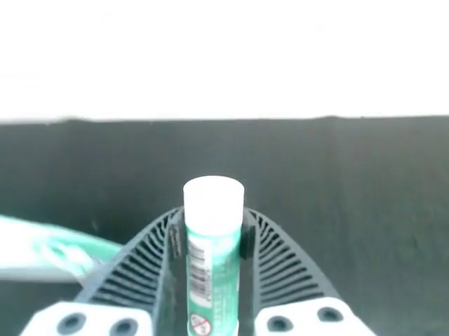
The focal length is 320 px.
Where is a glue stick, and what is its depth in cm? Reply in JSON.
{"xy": [212, 197], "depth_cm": 11.8}
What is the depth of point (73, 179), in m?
0.447
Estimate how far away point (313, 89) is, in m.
0.497
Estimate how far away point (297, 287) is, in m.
0.089
